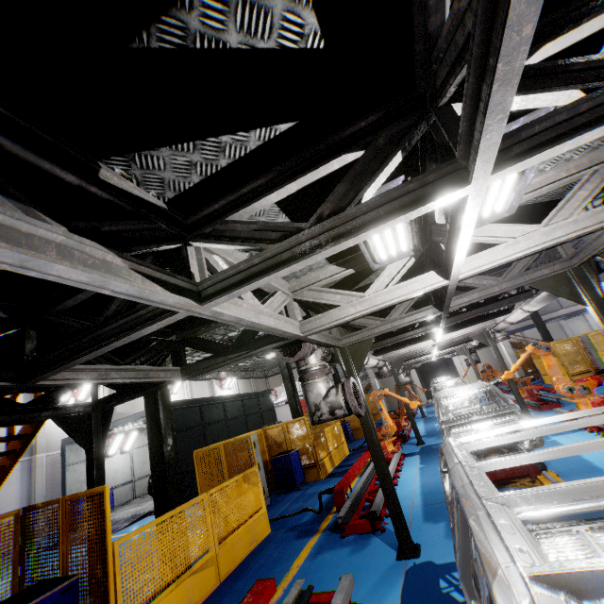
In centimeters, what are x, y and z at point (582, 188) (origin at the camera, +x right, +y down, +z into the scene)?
(299, -121, 322)

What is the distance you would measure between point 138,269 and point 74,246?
0.37m

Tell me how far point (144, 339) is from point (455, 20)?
448 centimetres

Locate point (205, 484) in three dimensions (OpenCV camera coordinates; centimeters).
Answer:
(-268, 506, 837)

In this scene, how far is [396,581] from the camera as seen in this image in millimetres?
4172

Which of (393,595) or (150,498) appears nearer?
(393,595)

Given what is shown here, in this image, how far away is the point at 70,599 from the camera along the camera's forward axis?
4.13m

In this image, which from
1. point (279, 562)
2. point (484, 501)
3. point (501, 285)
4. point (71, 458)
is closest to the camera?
point (484, 501)

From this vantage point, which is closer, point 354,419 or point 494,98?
point 494,98

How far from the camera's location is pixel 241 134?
6.32ft

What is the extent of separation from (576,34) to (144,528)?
23.4 ft

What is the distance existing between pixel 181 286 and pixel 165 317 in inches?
11.9

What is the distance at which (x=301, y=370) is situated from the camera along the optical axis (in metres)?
4.84

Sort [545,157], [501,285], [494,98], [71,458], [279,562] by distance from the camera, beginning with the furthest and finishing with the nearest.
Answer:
[71,458] → [279,562] → [501,285] → [545,157] → [494,98]

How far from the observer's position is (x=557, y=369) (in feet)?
28.5

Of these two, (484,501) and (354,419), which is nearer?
(484,501)

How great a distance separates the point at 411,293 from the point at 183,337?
3.45m

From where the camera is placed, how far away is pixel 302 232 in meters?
2.04

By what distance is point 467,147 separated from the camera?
1.62m

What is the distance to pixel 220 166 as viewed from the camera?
2113 mm

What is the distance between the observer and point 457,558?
1881 millimetres

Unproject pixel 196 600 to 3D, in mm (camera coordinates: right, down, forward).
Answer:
(-1772, 5030, 5086)

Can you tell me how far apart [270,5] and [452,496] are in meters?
2.99
